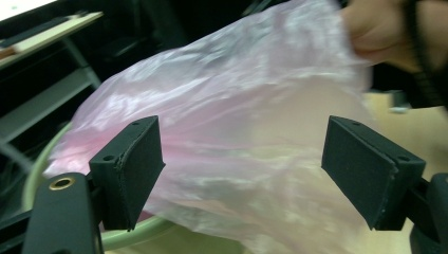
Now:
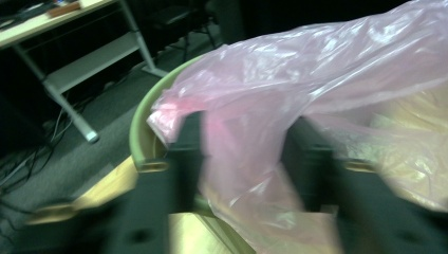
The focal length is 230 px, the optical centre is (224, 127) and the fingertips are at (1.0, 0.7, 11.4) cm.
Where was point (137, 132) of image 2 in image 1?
[33, 186]
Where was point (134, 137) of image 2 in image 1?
[29, 190]
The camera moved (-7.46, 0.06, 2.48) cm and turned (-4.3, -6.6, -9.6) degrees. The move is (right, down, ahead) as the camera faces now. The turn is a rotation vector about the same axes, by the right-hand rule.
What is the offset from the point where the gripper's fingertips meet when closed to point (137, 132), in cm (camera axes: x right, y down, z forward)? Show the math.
Same point in image 1: (33, 186)
Lens distortion: small
Corrected for the turn = (33, 186) rotated by (4.3, 6.6, 9.6) degrees = (71, 137)
Disparity in x = 71 − 137 = -66 px
Pixels from centre = 71 − 224 = -153 px
Depth = (focal length × move right − pixels from centre × move ahead) ÷ disparity = (230 × (-7.46) − (-153) × 2.48) ÷ (-66) = (-1715.8 − (-379.44)) ÷ (-66) = -1336.36 ÷ (-66) = 20.2 cm
Right of the camera = (x − centre x) × depth ÷ focal length = (137 − 224) × 20.2 ÷ 230 = -7.6 cm
Down from the camera = (y − centre y) × depth ÷ focal length = (132 − 127) × 20.2 ÷ 230 = 0.4 cm
From the fingertips = (right, down, depth) − fingertips = (-7.6, 0.4, 20.2) − (1.0, 0.7, 11.4) = (-8.6, -0.3, 8.8) cm
Is that point where the fingertips would close? no
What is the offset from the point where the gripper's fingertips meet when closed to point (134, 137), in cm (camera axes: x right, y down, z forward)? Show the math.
Same point in image 1: (29, 190)
Lens distortion: small
Corrected for the turn = (29, 190) rotated by (4.3, 6.6, 9.6) degrees = (67, 139)
Disparity in x = 67 − 134 = -67 px
Pixels from centre = 67 − 224 = -157 px
Depth = (focal length × move right − pixels from centre × move ahead) ÷ disparity = (230 × (-7.46) − (-157) × 2.48) ÷ (-67) = (-1715.8 − (-389.36)) ÷ (-67) = -1326.44 ÷ (-67) = 19.8 cm
Right of the camera = (x − centre x) × depth ÷ focal length = (134 − 224) × 19.8 ÷ 230 = -7.7 cm
Down from the camera = (y − centre y) × depth ÷ focal length = (137 − 127) × 19.8 ÷ 230 = 0.9 cm
From the fingertips = (right, down, depth) − fingertips = (-7.7, 0.9, 19.8) − (1.0, 0.7, 11.4) = (-8.7, 0.2, 8.4) cm
Is that point where the fingertips would close? no
